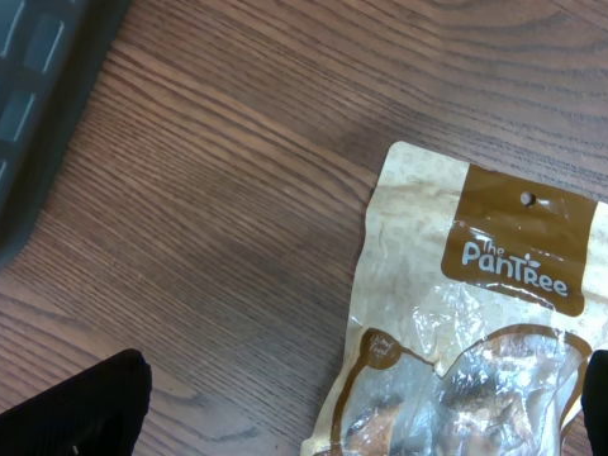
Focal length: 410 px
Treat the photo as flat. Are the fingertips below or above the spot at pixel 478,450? Above.
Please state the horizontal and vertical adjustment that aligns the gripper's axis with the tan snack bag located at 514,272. Right: 0.08 m and down: 0.03 m.
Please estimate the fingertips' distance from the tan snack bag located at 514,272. 0.13 m.
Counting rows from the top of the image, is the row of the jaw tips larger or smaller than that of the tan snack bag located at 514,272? Larger.
